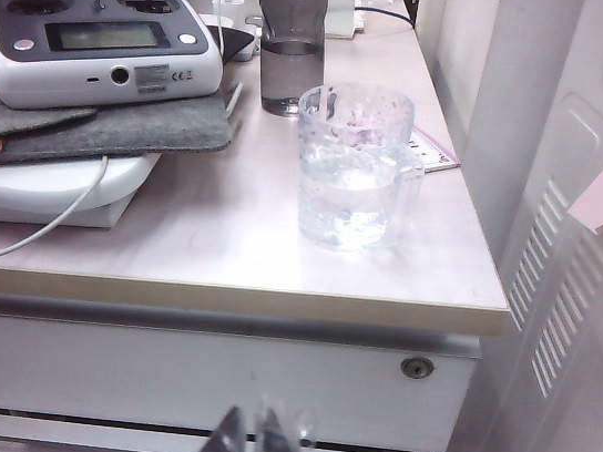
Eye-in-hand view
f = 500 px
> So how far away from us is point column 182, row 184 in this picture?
43.4 cm
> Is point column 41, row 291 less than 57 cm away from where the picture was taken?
yep
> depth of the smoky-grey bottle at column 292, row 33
51.4 cm
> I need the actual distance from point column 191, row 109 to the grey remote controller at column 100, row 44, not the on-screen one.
8.2 cm
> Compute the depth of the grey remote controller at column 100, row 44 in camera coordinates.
38.1 cm
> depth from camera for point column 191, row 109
39.0 cm
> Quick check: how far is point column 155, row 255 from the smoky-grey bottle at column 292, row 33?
28.5 cm
